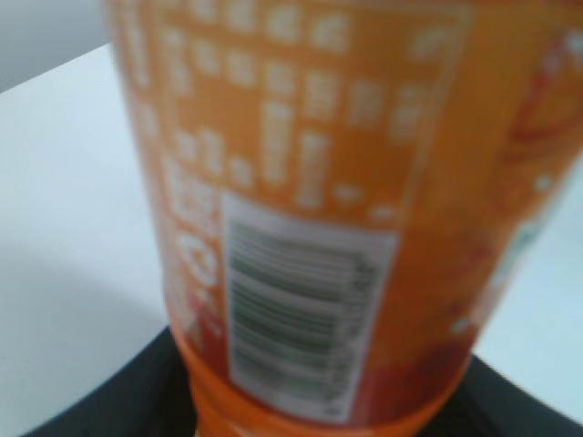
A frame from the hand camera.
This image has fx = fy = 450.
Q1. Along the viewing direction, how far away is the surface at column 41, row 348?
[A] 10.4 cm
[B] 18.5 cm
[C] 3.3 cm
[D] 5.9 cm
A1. B

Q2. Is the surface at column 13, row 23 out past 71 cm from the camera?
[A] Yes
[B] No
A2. B

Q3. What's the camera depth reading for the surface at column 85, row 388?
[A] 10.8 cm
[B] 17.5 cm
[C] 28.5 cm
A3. B

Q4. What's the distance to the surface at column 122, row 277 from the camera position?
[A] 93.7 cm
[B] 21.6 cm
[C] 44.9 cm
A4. B

